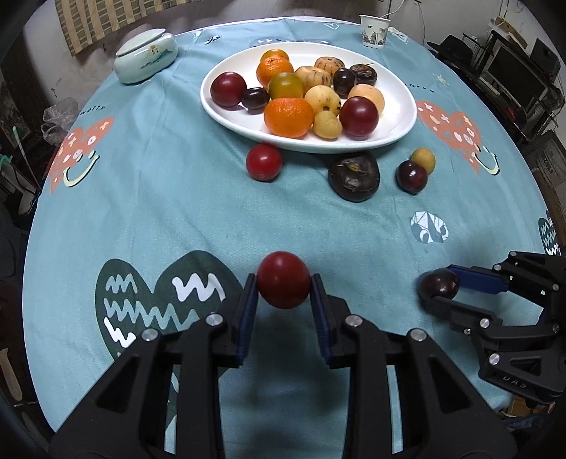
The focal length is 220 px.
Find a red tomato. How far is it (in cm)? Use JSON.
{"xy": [283, 278], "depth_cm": 10.7}
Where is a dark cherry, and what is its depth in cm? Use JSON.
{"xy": [441, 282], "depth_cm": 11.8}
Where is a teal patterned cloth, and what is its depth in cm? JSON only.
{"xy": [152, 224], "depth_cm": 16.1}
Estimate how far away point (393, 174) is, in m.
0.19
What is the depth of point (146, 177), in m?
0.18
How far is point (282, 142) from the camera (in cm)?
15.7
